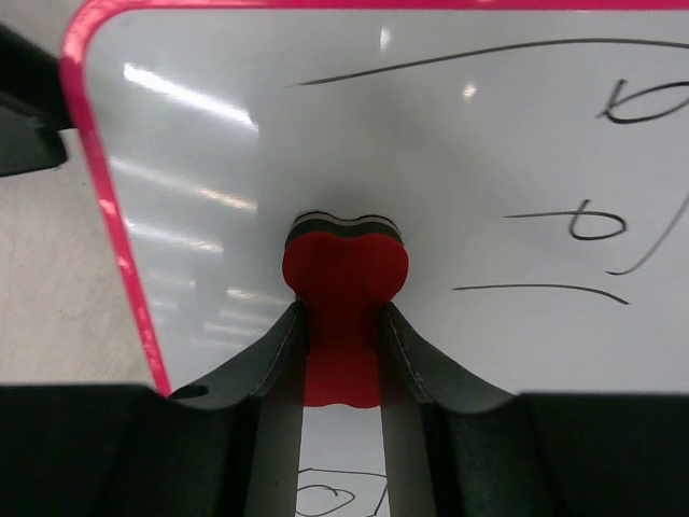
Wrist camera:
between the spot at [192, 392] and the spot at [453, 330] which is further from camera
Of the spot at [192, 392] and the spot at [453, 330], the one sitting further away is the spot at [453, 330].
what is the distance from camera to the spot at [535, 267] minus the distance to the spot at [511, 120]
Measure in cm.
How much farther the spot at [535, 267] is than the spot at [511, 120] from the camera: 2.8 cm.
Is the gap between the camera and the spot at [3, 368] smaller than 40 cm?
Yes.
If I'm looking through this camera, how far away is the spot at [633, 383], in cm?
The spot at [633, 383] lies at roughly 18.8 cm from the camera.
Please tell me the depth of the spot at [137, 84] as seen from the camera. Measure in cm.
The spot at [137, 84] appears at a camera distance of 11.4 cm.
How far are the spot at [3, 368] and the spot at [137, 84] from each other, in cm?
Straight-line distance, the spot at [3, 368] to the spot at [137, 84]: 25.9 cm.
Measure how far the spot at [511, 120] and the spot at [453, 330] are from each other. Measure in cm.
Measured point to point, the spot at [511, 120] and the spot at [453, 330] are 8.0 cm apart.
